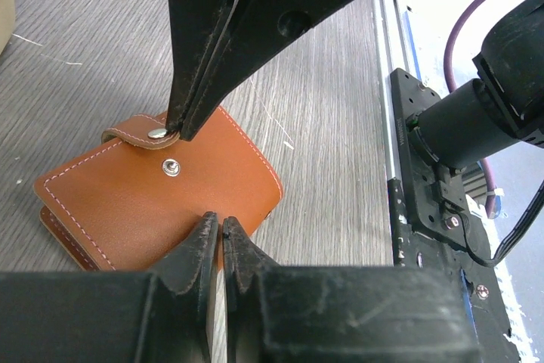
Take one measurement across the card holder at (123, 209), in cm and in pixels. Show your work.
Physical span ~ 11.0 cm
Edge pixels: (43, 223), (260, 152)
Apparent span = sqrt((260 - 43)**2 + (223 - 152)**2) = 228 px
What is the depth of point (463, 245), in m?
0.26
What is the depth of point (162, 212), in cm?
13.7
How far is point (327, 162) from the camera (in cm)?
24.3
